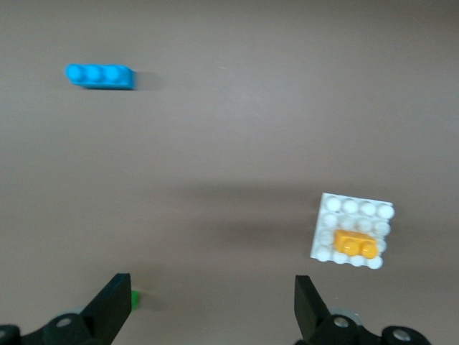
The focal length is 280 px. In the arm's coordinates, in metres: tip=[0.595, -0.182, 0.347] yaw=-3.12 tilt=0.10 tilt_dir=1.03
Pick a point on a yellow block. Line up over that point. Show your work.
Yellow block: at (353, 244)
Spot straight below the gripper: (235, 177)
Gap right in the picture ≈ 0.199 m
Gap up in the picture ≈ -0.109 m
Picture right, in the arm's axes = (cos(yaw), sin(yaw)) = (cos(-3.12), sin(-3.12)) = (-1.000, -0.022)
Picture up, in the arm's axes = (-sin(yaw), cos(yaw)) = (0.022, -1.000)
Move = gap right × picture right + gap up × picture up = 0.199 × (-1.000, -0.022) + (-0.109) × (0.022, -1.000) = (-0.201, 0.105) m
Goal = tip + move = (0.595, -0.182) + (-0.201, 0.105) = (0.394, -0.077) m
Distance to move = √((-0.201)² + 0.105²) = 0.227 m
Already lined up (within 0.02 m)? 0.227 ≥ 0.02, so no
